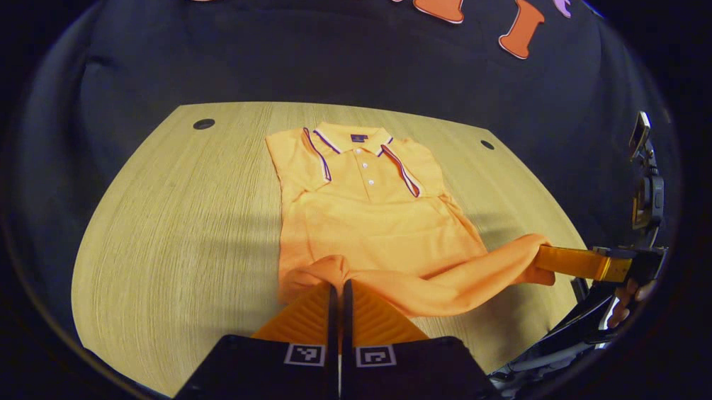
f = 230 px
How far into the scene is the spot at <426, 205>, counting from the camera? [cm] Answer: Approximately 34.7 cm.
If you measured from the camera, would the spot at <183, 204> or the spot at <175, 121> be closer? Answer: The spot at <183, 204>.
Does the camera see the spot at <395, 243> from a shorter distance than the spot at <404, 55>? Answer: Yes
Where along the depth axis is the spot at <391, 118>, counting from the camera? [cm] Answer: The depth is 58.3 cm.
